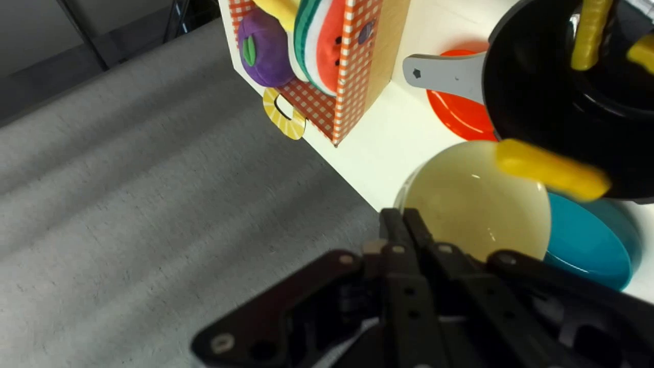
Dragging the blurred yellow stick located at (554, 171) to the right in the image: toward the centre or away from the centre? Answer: Away from the centre.
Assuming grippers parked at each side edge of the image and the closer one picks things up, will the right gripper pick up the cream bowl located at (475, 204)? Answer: Yes.
